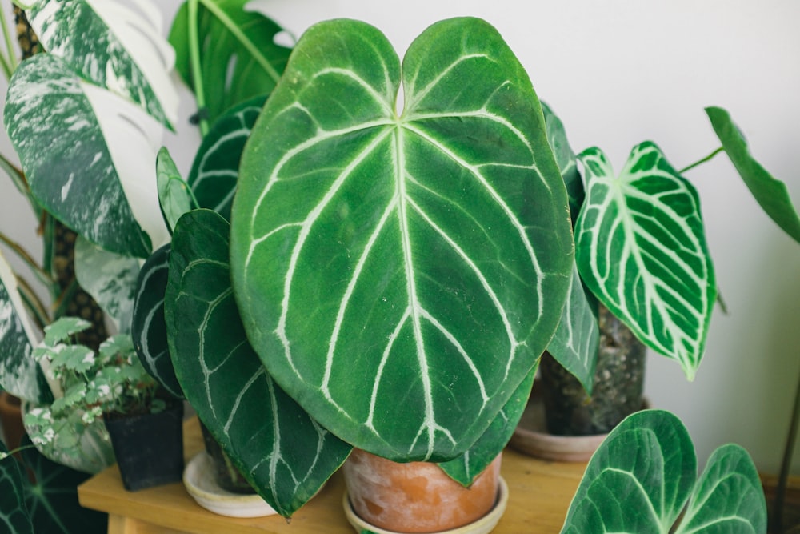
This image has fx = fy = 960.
Let's figure out how wide the green leaf seen at <401, 236> is. Report lengths in cm.
Answer:
Maybe 23.5 cm.
Estimate the camera's range to the small potted plant seen at <110, 405>. Report lengths in cm.
Answer:
90.4 cm.
The small potted plant seen at <110, 405>, length end to end, in cm?
Answer:
Roughly 18.0 cm at its longest.
Compute the depth of the plant pot drainage saucer seen at <548, 442> in camera coordinates. Report lengths in cm.
Answer:
Close to 91.5 cm.
